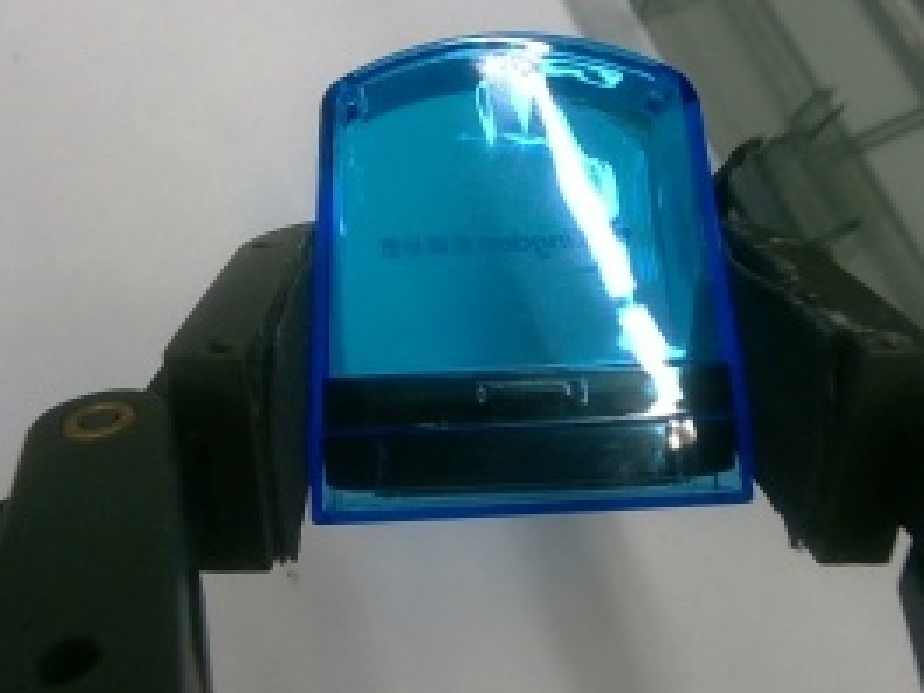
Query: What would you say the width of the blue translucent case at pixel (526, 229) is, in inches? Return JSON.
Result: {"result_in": 1.9}
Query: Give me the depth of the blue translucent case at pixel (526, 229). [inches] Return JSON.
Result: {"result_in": 3.5}
